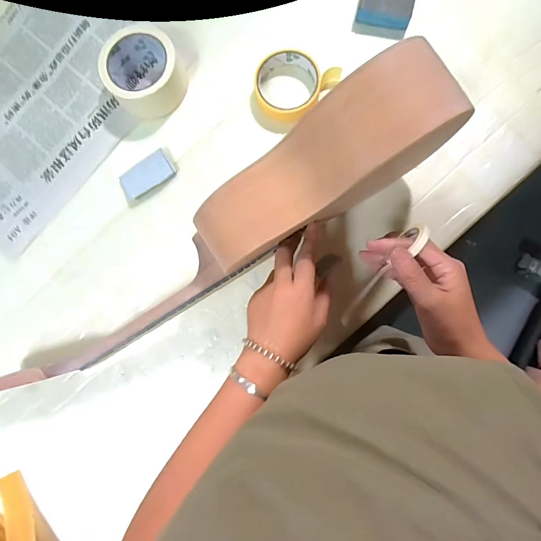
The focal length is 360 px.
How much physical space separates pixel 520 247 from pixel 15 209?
1.370 m

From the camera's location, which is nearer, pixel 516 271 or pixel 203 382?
pixel 203 382

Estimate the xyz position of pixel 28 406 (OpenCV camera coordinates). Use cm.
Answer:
(-31.0, 17.5, 45.7)

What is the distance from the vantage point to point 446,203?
1.503 ft

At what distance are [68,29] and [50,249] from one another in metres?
0.317

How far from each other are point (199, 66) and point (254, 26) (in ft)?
0.312

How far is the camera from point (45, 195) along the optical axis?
493 millimetres

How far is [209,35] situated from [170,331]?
412mm

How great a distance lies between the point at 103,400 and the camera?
475 mm

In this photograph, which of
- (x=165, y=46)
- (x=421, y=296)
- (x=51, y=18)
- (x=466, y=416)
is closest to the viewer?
(x=466, y=416)

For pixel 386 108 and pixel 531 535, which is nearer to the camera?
pixel 531 535

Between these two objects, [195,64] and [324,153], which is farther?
[195,64]

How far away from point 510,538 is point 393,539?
0.138ft

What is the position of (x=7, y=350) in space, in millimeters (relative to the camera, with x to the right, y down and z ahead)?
(-354, 108, 481)

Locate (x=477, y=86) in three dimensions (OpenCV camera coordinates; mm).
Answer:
(275, -244, 473)

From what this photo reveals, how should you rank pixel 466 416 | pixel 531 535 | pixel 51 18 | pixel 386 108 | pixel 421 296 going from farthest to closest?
pixel 51 18 → pixel 421 296 → pixel 386 108 → pixel 466 416 → pixel 531 535

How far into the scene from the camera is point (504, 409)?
177 mm

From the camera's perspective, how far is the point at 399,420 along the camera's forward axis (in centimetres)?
18.7

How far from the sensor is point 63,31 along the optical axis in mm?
510

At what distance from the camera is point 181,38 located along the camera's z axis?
49.7 cm

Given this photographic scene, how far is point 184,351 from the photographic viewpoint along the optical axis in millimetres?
467

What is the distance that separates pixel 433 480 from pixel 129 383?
40.9 cm

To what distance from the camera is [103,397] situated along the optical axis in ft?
1.556
